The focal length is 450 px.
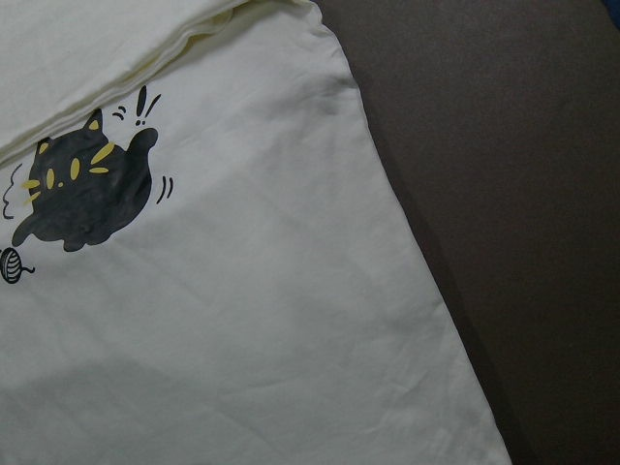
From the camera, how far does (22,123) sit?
41.2cm

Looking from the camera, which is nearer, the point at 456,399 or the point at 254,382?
the point at 456,399

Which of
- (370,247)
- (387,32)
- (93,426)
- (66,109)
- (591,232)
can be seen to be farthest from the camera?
(66,109)

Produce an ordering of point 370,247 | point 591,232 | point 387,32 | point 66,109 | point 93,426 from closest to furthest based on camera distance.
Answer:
point 591,232 < point 370,247 < point 387,32 < point 93,426 < point 66,109

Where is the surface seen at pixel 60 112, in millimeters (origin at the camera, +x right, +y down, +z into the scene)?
(-219, -103, 391)

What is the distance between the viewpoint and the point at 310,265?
0.909ft

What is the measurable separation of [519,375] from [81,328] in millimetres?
300

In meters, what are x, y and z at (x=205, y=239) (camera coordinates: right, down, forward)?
(-0.073, 0.006, 0.310)

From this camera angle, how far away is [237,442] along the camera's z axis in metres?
0.274

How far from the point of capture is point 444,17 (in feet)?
0.906

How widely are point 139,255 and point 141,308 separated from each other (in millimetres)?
39

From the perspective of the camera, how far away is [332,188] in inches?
11.06

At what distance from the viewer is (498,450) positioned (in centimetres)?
21.7

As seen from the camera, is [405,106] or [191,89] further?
[191,89]

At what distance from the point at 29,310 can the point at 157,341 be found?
134mm

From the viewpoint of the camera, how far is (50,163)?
389mm

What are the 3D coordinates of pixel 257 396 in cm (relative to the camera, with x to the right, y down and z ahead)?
(-3.3, 10.2, 27.5)

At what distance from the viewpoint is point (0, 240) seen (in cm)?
39.1

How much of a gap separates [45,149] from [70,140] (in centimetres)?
3.1

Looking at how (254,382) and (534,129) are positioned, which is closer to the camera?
(534,129)

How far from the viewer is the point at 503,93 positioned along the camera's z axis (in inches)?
9.96

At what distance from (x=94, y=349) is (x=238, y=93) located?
21.5 cm

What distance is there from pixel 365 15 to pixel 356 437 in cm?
26.4
